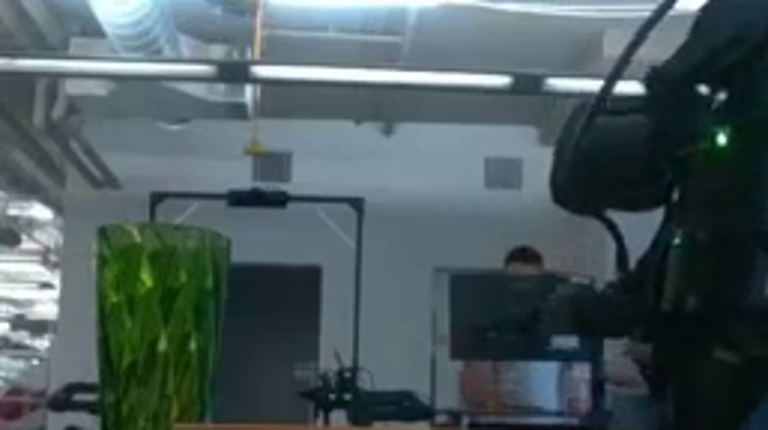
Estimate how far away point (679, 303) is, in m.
0.56
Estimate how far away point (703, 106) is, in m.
0.59
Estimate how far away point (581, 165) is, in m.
0.60
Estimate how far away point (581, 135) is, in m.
0.60
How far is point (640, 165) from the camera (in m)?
0.57
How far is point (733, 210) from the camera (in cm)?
54.1
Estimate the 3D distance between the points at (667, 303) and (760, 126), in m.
0.11
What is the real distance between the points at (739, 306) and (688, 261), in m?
0.04
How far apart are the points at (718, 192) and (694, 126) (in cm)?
4.3
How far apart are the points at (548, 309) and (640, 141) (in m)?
0.11
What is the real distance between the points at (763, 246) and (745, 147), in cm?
5.6
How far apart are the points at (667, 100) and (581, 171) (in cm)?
6.5
